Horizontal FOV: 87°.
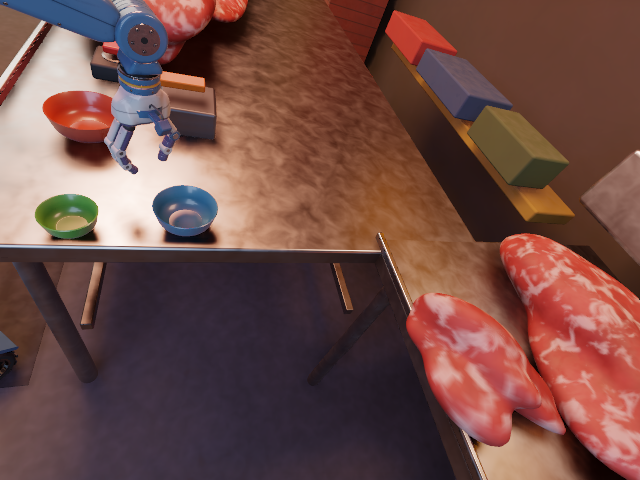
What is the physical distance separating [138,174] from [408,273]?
2.139ft

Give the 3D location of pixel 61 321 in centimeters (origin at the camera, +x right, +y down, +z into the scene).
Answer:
(-67.5, 21.3, 88.0)

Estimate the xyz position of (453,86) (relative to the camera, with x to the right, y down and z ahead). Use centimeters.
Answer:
(62.8, -72.2, 158.6)

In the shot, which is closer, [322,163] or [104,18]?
[104,18]

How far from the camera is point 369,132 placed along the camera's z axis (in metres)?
1.19

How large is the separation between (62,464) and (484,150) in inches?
73.55

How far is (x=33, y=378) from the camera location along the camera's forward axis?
3.809 feet

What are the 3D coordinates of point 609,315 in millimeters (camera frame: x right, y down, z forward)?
(588, 153, 685)

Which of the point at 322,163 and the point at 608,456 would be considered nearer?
the point at 608,456

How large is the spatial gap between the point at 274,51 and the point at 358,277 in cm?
118.7

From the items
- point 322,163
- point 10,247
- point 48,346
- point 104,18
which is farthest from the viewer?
point 48,346

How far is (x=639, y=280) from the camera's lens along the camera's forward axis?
1.45m

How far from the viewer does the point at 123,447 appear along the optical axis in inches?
43.99

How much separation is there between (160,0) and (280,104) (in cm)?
41.7

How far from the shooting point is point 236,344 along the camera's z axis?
1.45 m

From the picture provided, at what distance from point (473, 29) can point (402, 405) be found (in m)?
2.46

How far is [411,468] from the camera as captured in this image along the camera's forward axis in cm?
134.9

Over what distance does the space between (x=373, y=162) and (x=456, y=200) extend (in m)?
1.60

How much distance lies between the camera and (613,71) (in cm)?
156.3

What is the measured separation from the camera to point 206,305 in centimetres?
152.2

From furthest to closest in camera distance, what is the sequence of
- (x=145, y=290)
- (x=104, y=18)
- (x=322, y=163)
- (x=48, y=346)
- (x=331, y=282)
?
(x=331, y=282)
(x=145, y=290)
(x=48, y=346)
(x=322, y=163)
(x=104, y=18)

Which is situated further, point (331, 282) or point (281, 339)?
point (331, 282)

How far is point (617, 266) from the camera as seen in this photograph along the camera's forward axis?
5.010ft
